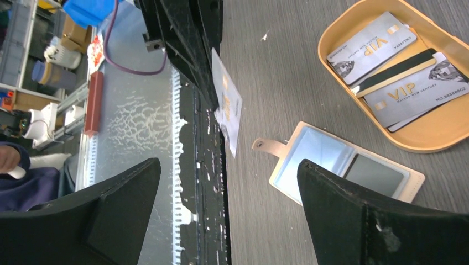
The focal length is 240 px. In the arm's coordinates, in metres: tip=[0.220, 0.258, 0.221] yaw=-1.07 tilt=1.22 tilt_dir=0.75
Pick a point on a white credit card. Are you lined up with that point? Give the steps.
White credit card: at (230, 100)
Spot straight below the gripper: (318, 184)
Gap right in the image ≈ -0.009 m
Gap up in the image ≈ 0.052 m
Image right, in the arm's axes = (cos(yaw), sin(yaw)) = (cos(-1.07), sin(-1.07)) = (0.480, -0.877)
Image up, in the arm's axes = (-sin(yaw), cos(yaw)) = (0.877, 0.480)
Move = gap right × image right + gap up × image up = -0.009 × (0.480, -0.877) + 0.052 × (0.877, 0.480) = (0.041, 0.033) m
Goal = tip + move = (0.220, 0.258) + (0.041, 0.033) = (0.261, 0.291) m
Distance to move = √(0.041² + 0.033²) = 0.053 m
Lined up (within 0.02 m)? 0.053 ≥ 0.02, so no
